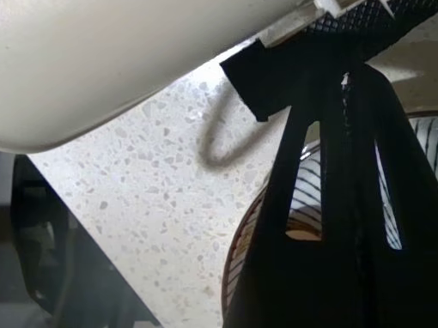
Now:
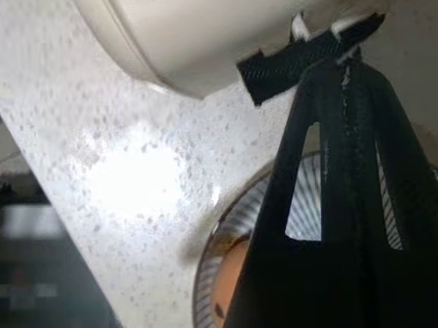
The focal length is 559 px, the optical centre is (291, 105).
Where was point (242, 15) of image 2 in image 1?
[164, 30]
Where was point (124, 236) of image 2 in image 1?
[137, 214]
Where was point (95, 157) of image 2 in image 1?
hidden
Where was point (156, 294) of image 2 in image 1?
[184, 278]
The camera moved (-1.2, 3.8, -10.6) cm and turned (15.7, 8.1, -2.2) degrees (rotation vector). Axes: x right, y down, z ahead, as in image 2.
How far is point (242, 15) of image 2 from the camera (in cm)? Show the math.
In image 1: (164, 30)
Lens distortion: small
Without the rotation = (164, 30) rotated by (-15.7, -8.1, 2.2) degrees = (77, 178)
Shift in x = 77 - 242 = -165 px
Pixels from centre = 77 - 291 = -214 px
Depth = (focal length × move right - pixels from centre × move ahead) / shift = (559 × (-1.2) - (-214) × (-10.6)) / (-165) = (-670.8 - 2268.4) / (-165) = -2939.2 / (-165) = 17.8 cm
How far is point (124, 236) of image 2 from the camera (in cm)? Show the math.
In image 1: (137, 214)
Lens distortion: small
Without the rotation = (137, 214) rotated by (-15.7, -8.1, 2.2) degrees = (19, 389)
Shift in y = 389 - 236 = 153 px
Pixels from centre = 389 - 105 = 284 px
Depth = (focal length × move down - pixels from centre × move ahead) / shift = (559 × 3.8 - 284 × (-10.6)) / 153 = (2124.2 - (-3010.4)) / 153 = 5134.6 / 153 = 33.6 cm
